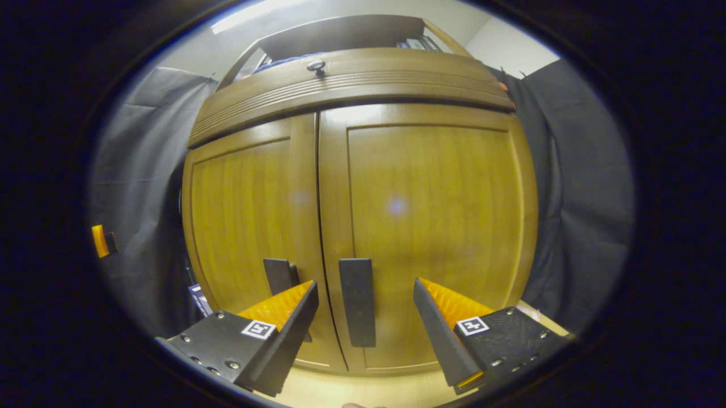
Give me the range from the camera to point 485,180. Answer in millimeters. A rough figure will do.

177 mm

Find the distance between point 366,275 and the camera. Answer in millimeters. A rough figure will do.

164 mm

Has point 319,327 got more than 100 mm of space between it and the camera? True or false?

True

